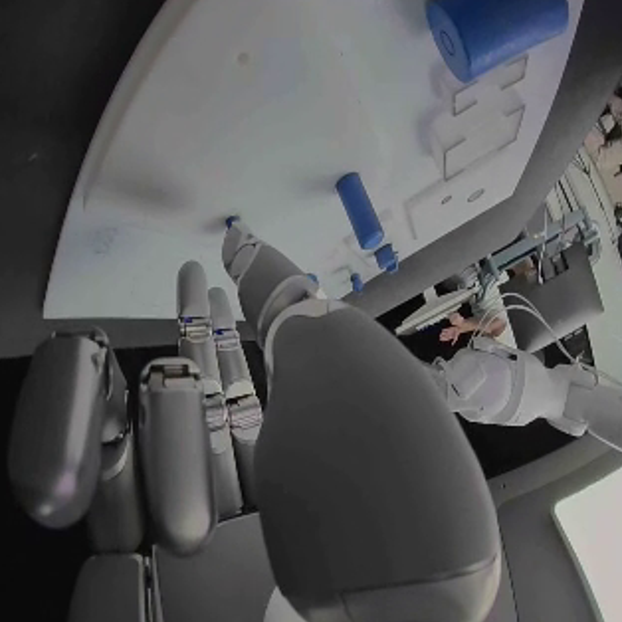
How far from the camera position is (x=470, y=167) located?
0.210m

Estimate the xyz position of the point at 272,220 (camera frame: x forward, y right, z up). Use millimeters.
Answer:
(186, -27, 52)

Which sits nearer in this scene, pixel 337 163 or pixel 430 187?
pixel 337 163

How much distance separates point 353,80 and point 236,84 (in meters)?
0.058

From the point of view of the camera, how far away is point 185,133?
9.8cm

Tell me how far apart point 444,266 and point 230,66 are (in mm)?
588

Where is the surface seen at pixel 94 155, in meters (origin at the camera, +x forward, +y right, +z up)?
(0.086, -0.092, 0.058)

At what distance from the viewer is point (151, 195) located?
0.112 m

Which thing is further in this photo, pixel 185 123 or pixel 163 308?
pixel 163 308

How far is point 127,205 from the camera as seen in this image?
10.8cm

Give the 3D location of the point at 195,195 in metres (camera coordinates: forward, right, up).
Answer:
(0.128, -0.060, 0.050)

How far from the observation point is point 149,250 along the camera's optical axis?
0.159m

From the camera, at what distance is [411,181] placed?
0.709ft

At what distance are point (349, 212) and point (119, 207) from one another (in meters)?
0.127

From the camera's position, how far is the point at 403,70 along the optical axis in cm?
11.8

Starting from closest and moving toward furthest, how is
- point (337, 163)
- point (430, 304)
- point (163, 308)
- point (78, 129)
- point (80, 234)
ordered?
point (78, 129)
point (80, 234)
point (337, 163)
point (163, 308)
point (430, 304)

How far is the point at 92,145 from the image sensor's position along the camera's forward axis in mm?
86

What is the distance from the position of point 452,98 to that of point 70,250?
23.5 cm

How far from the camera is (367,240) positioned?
154 mm

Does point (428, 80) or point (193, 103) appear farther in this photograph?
point (428, 80)

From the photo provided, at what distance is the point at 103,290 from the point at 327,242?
198 millimetres

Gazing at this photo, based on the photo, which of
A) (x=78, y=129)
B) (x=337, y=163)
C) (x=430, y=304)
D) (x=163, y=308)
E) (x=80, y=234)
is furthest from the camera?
(x=430, y=304)

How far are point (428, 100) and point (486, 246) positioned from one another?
1.811 feet
